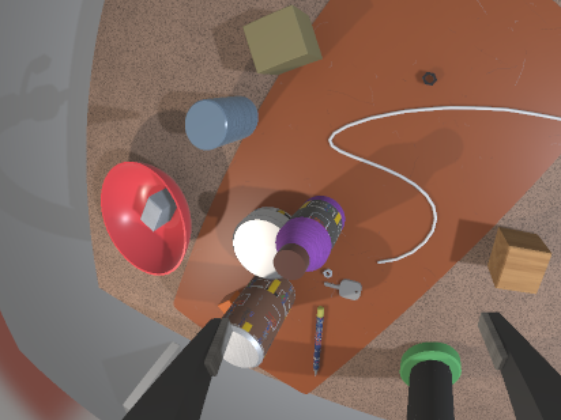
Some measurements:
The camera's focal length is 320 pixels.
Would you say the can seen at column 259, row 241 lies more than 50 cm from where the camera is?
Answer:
No.
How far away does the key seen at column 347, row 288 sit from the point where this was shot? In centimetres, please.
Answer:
39.2 cm.
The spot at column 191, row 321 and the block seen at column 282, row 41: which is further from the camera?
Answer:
The spot at column 191, row 321.
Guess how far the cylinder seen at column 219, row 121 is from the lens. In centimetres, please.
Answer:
30.3 cm.
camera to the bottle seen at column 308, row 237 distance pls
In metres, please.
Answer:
0.288 m.
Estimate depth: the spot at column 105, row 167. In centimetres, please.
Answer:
48.6 cm.
